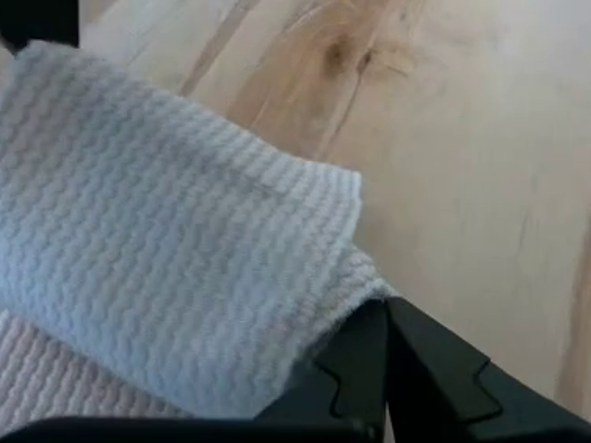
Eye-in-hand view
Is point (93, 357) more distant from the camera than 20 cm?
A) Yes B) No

B) No

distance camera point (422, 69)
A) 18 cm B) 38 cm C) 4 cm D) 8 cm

A) 18 cm

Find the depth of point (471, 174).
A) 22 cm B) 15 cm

B) 15 cm

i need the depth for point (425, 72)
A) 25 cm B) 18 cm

B) 18 cm

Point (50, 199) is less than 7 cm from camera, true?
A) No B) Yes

A) No

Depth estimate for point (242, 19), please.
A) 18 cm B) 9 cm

A) 18 cm

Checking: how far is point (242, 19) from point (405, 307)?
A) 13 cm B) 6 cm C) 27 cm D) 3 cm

A) 13 cm

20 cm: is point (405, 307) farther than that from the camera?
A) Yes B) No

B) No

